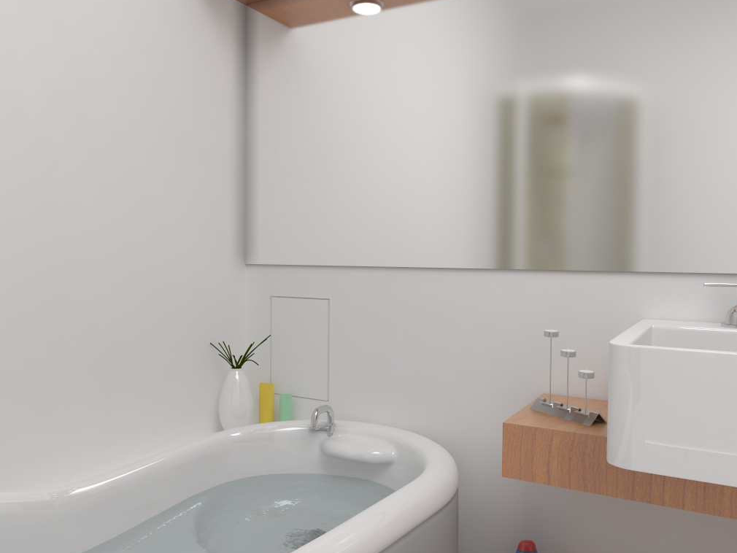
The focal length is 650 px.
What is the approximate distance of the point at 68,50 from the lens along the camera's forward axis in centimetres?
163

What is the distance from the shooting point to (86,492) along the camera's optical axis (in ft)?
4.63

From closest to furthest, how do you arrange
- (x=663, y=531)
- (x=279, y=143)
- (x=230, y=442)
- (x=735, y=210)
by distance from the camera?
(x=735, y=210) < (x=663, y=531) < (x=230, y=442) < (x=279, y=143)

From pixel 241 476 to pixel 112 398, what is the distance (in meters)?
0.42

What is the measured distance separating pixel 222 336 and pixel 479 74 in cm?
116

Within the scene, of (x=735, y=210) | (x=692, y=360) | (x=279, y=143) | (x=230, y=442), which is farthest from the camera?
(x=279, y=143)

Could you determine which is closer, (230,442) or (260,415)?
(230,442)

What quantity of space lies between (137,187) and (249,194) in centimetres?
46

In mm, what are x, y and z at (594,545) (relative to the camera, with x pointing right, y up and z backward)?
(592, -705, -1697)

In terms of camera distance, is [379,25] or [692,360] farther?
[379,25]

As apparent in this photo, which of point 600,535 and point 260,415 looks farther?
point 260,415

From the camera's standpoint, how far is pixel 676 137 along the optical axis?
1.57 meters

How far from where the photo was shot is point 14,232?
1.52 m

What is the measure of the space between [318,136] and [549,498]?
1279mm

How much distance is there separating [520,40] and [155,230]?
1.16 m

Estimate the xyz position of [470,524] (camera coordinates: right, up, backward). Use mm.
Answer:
(293, -716, -1866)

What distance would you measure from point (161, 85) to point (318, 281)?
2.48 ft

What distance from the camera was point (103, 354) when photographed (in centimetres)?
174

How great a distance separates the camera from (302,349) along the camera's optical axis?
2.14 metres

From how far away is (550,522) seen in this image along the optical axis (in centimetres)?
175

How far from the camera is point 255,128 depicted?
2.20 m

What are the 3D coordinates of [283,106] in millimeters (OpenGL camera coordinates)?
(-282, 562, -2144)

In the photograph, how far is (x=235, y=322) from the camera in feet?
7.23
